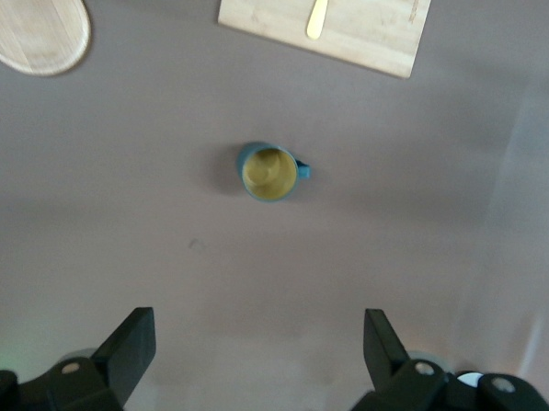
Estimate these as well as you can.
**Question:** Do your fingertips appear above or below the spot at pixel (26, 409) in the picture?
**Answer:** above

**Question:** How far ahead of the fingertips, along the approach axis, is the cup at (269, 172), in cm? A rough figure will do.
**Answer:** 44

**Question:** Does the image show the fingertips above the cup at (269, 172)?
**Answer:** no

